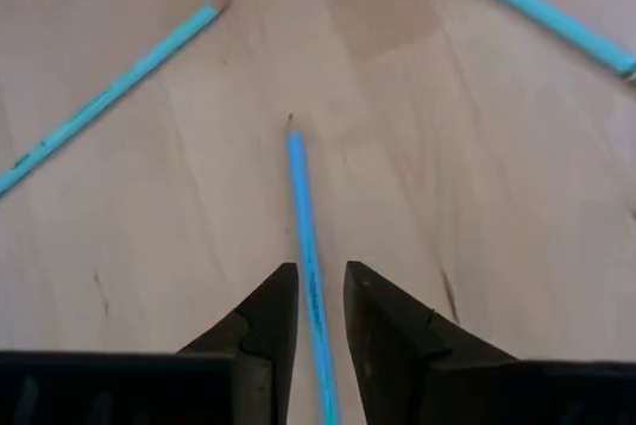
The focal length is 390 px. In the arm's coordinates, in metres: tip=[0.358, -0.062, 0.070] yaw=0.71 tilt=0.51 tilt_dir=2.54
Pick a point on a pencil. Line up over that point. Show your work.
Pencil: pixel (303, 223)
Spot straight below the gripper: (328, 276)
Gap right in the picture ≈ -0.011 m
Gap up in the picture ≈ 0.025 m
Picture right, in the arm's axes = (cos(yaw), sin(yaw)) = (cos(0.71), sin(0.71)) = (0.758, 0.652)
Picture up, in the arm's axes = (-sin(yaw), cos(yaw)) = (-0.652, 0.758)
Move = gap right * picture right + gap up * picture up = -0.011 * (0.758, 0.652) + 0.025 * (-0.652, 0.758) = (-0.025, 0.012) m
New position = tip + move = (0.358, -0.062) + (-0.025, 0.012) = (0.333, -0.050) m
Distance to move = sqrt((-0.025)^2 + 0.012^2) = 0.028 m
Already lined up (within 0.02 m)? 0.028 >= 0.02, so no
